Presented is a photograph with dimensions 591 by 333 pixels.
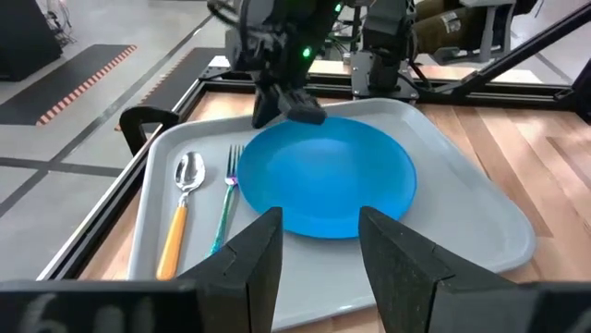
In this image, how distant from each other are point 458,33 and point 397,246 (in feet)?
6.510

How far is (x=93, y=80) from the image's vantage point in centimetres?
256.0

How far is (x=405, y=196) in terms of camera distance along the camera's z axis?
1.257ft

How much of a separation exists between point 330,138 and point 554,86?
1.565 feet

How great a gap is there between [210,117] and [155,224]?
0.828 feet

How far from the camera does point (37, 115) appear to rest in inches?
84.52

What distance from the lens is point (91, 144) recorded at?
1892 mm

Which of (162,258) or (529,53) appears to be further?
(529,53)

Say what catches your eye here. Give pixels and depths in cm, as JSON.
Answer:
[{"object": "spoon", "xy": [178, 215], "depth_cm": 37.4}, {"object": "fork", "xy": [224, 205], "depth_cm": 39.1}]

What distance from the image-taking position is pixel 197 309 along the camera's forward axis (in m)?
0.036

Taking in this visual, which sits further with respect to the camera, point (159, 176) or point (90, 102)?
point (90, 102)

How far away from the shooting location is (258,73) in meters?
0.384

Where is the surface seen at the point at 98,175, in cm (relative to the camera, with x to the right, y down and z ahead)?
(-113.1, 3.6, 168.5)

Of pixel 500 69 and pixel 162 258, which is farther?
pixel 500 69

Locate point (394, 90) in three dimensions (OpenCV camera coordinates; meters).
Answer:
(0.190, -0.153, 0.581)

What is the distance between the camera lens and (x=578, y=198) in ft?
1.331

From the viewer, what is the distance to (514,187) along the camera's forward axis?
1.382 feet

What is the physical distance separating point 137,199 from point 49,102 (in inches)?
101.74
